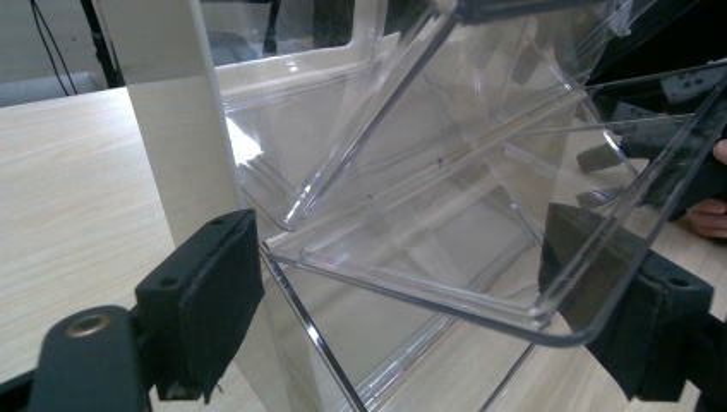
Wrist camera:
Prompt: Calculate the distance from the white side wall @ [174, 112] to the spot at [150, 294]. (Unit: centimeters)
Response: approx 7.2 centimeters

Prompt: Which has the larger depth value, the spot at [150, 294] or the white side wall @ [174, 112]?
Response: That would be the white side wall @ [174, 112].

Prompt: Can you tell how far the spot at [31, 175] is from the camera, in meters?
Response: Somewhere near 0.299 meters.

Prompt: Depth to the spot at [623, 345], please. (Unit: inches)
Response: 2.8 inches from the camera.

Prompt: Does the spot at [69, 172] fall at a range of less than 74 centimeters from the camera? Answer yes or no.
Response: yes

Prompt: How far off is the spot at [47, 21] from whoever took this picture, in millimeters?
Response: The spot at [47, 21] sits about 1171 millimeters away.

